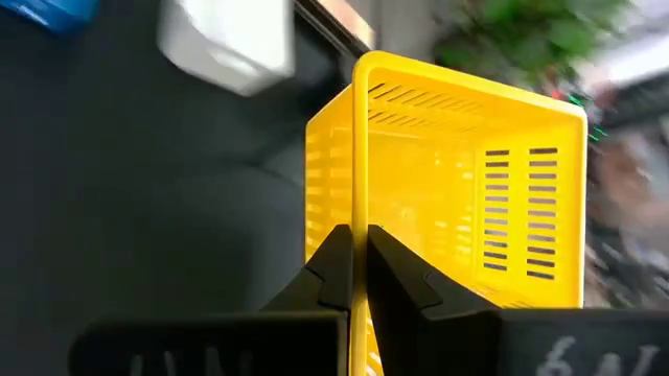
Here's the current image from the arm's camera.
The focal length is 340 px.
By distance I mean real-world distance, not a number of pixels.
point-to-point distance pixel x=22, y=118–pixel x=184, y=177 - 15 cm
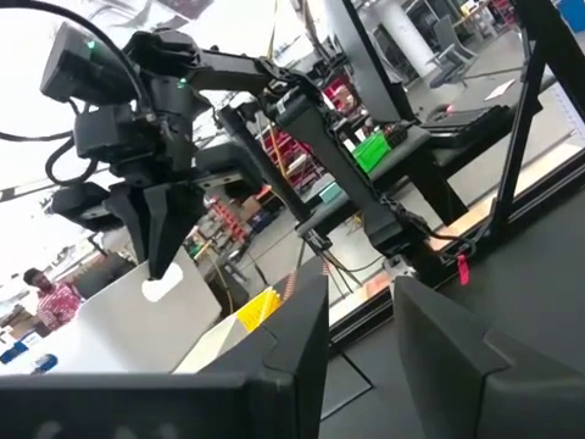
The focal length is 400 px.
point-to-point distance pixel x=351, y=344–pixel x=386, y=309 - 9 cm
